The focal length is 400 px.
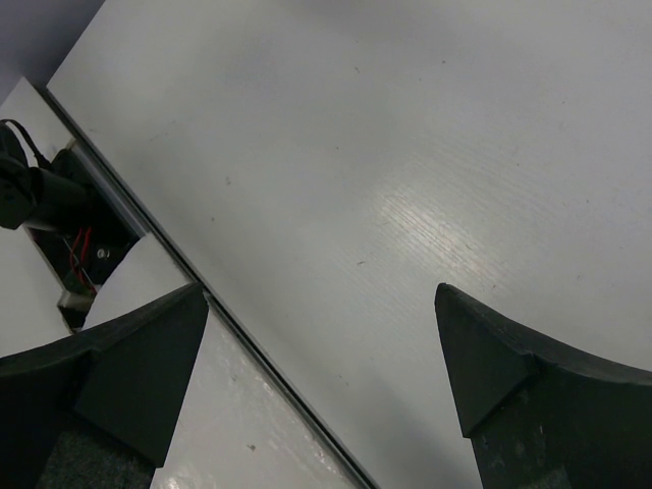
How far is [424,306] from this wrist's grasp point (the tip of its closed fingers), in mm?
160

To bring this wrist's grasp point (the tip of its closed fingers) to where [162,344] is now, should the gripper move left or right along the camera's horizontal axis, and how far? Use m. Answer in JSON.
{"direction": "left", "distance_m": 0.043}

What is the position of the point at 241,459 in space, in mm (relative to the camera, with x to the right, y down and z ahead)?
(-74, 174, 315)

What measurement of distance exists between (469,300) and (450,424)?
181mm

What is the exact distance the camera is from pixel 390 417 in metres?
0.282

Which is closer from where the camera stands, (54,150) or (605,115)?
(605,115)

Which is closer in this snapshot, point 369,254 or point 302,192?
point 369,254

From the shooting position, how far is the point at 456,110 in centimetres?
31.3

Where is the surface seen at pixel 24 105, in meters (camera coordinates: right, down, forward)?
(-0.447, -0.196, 0.569)

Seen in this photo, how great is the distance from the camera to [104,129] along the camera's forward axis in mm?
493

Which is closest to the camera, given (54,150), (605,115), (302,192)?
(605,115)

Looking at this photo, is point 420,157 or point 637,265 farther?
point 420,157

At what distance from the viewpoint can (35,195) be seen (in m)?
0.393

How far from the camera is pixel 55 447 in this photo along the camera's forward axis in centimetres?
7.1

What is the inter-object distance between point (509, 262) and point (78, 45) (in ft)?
2.098

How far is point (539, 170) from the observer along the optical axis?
0.914ft

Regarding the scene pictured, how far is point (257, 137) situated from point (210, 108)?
0.257 feet

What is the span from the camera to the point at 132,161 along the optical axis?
45.7cm

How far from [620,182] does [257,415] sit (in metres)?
0.312

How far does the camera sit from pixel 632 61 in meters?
0.271

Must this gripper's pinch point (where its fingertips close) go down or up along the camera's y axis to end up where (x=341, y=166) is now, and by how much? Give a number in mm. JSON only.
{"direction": "up", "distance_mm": 84}

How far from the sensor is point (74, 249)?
17.63 inches

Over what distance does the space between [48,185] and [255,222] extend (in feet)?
0.741

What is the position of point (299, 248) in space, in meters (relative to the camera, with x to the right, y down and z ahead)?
(-0.031, 0.005, 0.343)

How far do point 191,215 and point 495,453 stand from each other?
367 mm

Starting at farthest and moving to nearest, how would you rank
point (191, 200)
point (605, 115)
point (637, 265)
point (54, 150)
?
1. point (54, 150)
2. point (191, 200)
3. point (605, 115)
4. point (637, 265)

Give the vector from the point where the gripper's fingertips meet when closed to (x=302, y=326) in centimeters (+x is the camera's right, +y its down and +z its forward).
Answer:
(-2.1, 5.0, 17.6)
